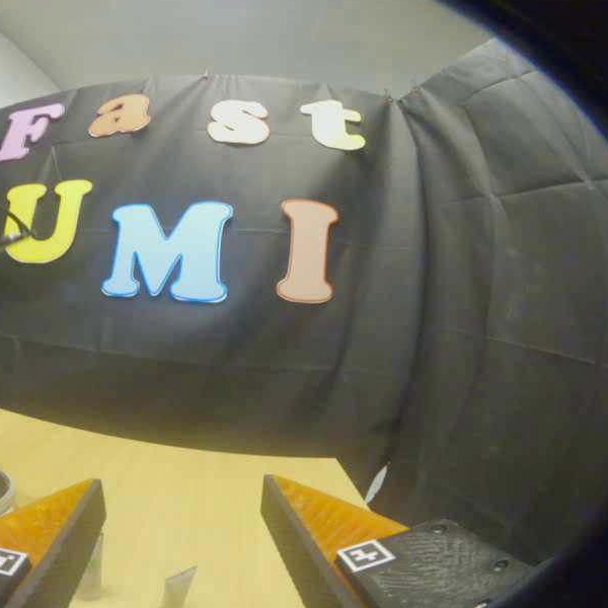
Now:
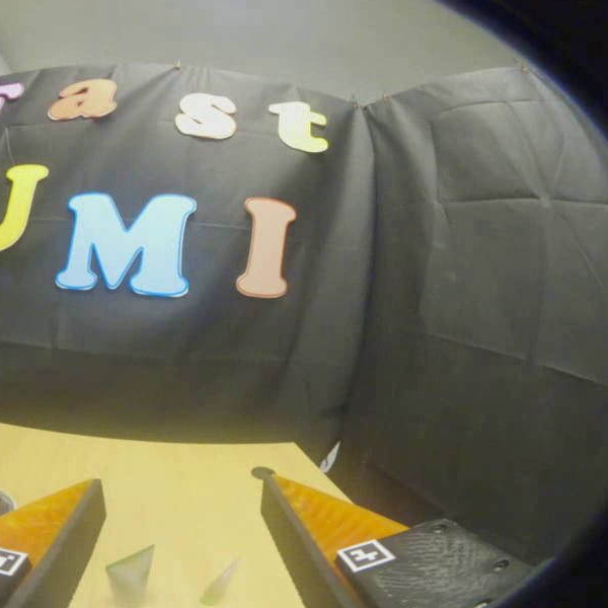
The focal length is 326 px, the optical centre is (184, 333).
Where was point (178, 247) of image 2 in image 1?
[216, 253]
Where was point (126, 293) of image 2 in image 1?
[167, 299]
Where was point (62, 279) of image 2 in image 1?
[107, 286]
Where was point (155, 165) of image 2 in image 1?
[192, 174]
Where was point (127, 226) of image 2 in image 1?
[166, 234]
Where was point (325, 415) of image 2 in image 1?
[376, 430]
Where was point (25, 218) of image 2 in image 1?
[73, 230]
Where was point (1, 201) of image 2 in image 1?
[51, 214]
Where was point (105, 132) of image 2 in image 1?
[143, 145]
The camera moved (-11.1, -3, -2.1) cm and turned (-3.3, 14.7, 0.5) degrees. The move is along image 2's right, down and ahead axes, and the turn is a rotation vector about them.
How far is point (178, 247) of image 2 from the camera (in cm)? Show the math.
In image 1: (216, 253)
Lens distortion: too large to triangulate
Depth by eye: about 85.4 cm
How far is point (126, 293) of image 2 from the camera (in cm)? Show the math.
In image 1: (167, 299)
Lens distortion: too large to triangulate
Depth by eye: about 85.9 cm
